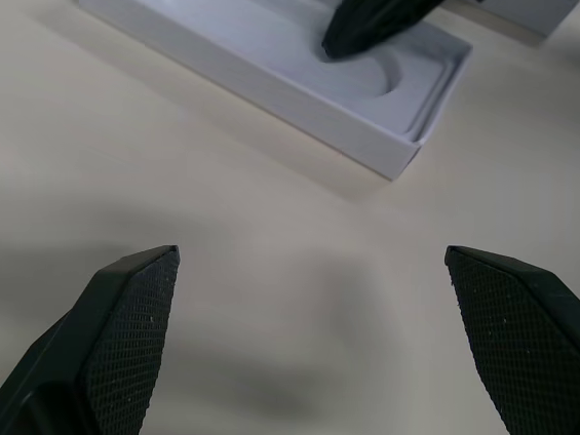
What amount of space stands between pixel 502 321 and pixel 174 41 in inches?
6.36

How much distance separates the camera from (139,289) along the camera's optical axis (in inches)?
2.95

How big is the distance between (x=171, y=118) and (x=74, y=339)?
0.375ft

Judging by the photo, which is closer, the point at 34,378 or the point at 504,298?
the point at 34,378

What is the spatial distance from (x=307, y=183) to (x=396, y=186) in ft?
0.120

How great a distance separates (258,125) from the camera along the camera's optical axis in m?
0.164

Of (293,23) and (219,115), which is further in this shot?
(293,23)

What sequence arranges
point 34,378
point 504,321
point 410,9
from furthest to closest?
point 410,9
point 504,321
point 34,378

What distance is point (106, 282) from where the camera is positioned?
0.234 ft

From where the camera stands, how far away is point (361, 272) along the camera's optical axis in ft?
0.446

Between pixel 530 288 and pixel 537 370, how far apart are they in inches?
0.54

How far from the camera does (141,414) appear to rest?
7.4 centimetres

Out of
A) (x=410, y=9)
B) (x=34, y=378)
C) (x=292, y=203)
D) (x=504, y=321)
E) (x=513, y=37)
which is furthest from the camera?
(x=513, y=37)

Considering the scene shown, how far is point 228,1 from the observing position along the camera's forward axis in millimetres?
199

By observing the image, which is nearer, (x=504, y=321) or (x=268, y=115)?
(x=504, y=321)

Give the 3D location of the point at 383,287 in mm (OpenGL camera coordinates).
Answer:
(30, -23, -133)

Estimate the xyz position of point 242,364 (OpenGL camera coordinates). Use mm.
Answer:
(-13, -39, -107)

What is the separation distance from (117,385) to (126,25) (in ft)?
0.541

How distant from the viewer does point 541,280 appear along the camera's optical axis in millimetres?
74

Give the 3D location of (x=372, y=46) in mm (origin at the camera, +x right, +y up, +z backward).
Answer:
(39, 82, -196)

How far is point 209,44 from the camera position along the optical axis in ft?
0.550

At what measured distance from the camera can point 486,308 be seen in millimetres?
85

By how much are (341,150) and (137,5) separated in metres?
0.108
